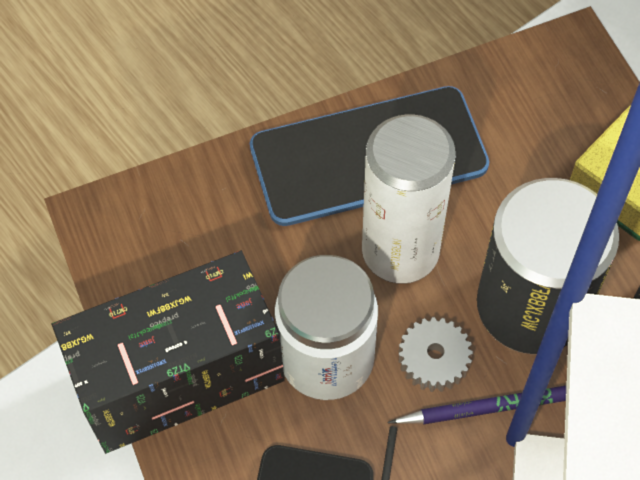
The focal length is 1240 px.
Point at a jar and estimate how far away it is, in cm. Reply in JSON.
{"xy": [327, 326], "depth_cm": 72.0}
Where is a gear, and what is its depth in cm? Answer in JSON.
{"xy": [429, 366], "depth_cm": 79.8}
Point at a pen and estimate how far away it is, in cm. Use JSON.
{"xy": [477, 407], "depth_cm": 78.7}
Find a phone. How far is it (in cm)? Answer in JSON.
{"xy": [334, 154], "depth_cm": 87.7}
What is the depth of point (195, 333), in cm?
73.8
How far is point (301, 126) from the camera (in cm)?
88.9
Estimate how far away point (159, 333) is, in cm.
73.9
